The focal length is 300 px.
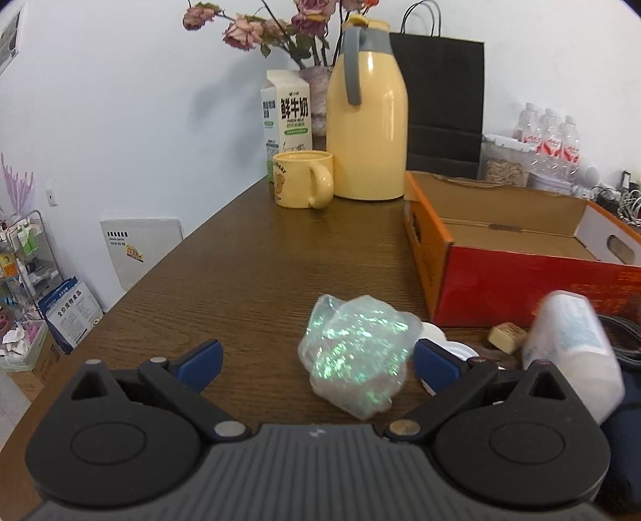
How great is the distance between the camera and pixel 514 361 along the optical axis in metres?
0.173

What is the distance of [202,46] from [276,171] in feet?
1.735

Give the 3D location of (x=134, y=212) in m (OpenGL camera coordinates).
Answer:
(-0.649, 0.196, -0.899)

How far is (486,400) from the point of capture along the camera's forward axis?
0.265 feet

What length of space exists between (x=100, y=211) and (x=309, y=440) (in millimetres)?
1249

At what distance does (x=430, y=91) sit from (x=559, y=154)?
0.374 metres

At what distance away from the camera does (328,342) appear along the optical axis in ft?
0.464

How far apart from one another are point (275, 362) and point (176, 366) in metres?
0.106

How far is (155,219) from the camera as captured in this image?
892 millimetres

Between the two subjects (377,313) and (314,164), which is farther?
(314,164)

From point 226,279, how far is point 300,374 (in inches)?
5.53

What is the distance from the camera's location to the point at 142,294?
26.6cm

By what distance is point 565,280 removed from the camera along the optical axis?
17.3 centimetres

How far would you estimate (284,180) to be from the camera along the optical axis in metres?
0.437

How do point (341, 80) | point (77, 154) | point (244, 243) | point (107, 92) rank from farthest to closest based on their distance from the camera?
point (77, 154) → point (107, 92) → point (341, 80) → point (244, 243)

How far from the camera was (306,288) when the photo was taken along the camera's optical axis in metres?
0.272

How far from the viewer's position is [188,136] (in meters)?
0.734

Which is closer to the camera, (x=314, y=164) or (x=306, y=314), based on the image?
(x=306, y=314)

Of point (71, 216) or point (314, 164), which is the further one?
point (71, 216)

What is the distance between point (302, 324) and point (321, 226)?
193 millimetres

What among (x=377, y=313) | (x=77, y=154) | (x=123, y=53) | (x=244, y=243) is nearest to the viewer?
(x=377, y=313)

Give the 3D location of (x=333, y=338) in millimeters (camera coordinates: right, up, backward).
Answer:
(7, -34, -142)

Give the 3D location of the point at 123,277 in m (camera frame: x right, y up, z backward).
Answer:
(-0.823, -0.041, -1.069)
